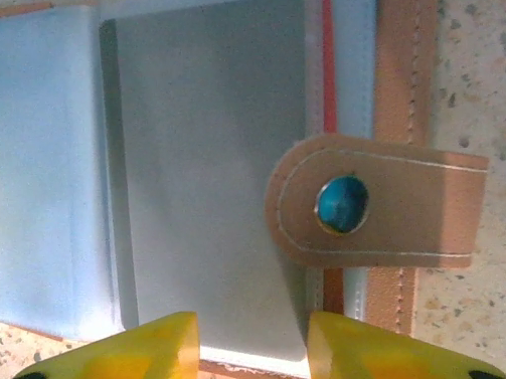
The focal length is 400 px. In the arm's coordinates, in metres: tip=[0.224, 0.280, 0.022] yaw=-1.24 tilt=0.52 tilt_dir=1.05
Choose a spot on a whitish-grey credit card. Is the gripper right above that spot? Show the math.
Whitish-grey credit card: pixel (211, 172)
Spot straight below the gripper: (263, 320)
Error right in the image ≈ -0.012 m
Error up in the image ≈ 0.038 m
Image right, in the arm's axes = (cos(yaw), sin(yaw)) = (cos(-1.24), sin(-1.24)) = (0.325, -0.946)
Image up, in the arm's axes = (-sin(yaw), cos(yaw)) = (0.946, 0.325)
Move = error right × image right + error up × image up = -0.012 × (0.325, -0.946) + 0.038 × (0.946, 0.325) = (0.032, 0.024) m
New position = tip + move = (0.224, 0.280) + (0.032, 0.024) = (0.256, 0.304) m
Distance to move = √(0.032² + 0.024²) = 0.040 m
Lined up (within 0.02 m)? 0.040 ≥ 0.02, so no
